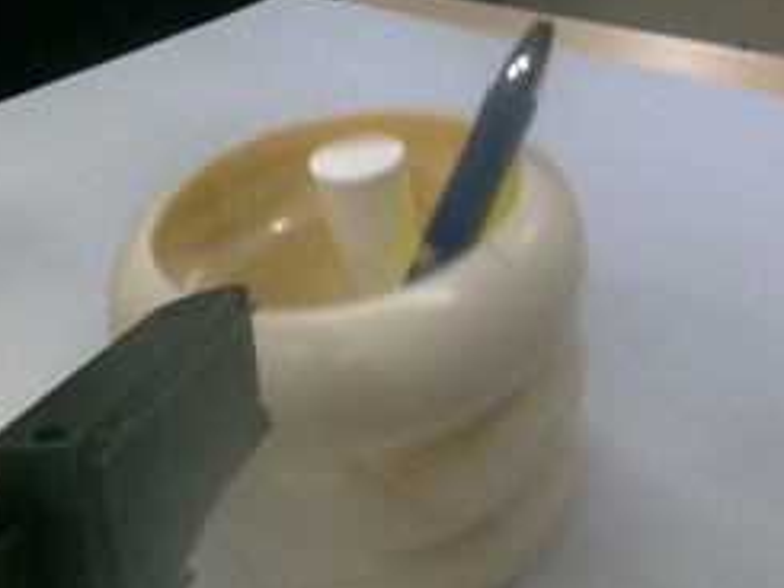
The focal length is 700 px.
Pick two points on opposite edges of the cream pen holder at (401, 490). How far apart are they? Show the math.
Actual size: about 12.5 cm
Edges: (268, 131), (518, 571)
Size in the image = sqrt((518 - 268)^2 + (571 - 131)^2) = 506 px
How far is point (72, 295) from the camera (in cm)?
28.8
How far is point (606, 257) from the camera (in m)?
0.280
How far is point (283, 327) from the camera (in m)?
0.116
